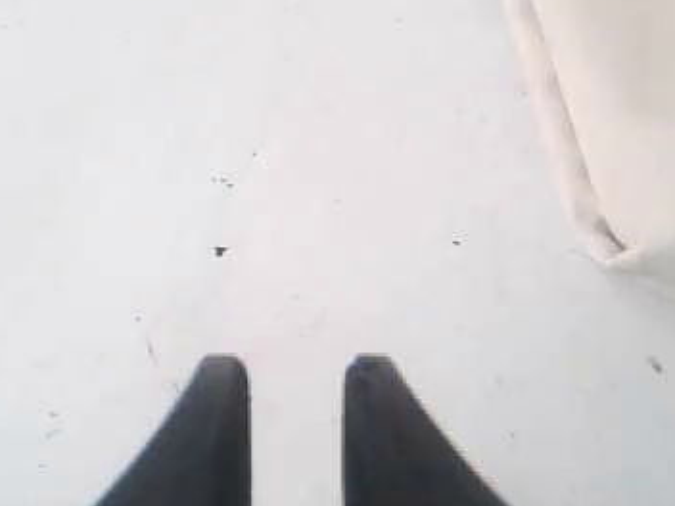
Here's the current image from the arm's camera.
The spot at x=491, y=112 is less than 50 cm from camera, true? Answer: Yes
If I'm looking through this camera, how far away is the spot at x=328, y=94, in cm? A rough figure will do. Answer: It's 33 cm away.
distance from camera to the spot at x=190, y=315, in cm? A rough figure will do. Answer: Its depth is about 28 cm.
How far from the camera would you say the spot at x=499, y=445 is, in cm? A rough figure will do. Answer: Roughly 24 cm.
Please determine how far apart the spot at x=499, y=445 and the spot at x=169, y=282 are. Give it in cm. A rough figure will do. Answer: Around 11 cm.
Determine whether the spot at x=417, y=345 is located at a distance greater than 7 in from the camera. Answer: Yes
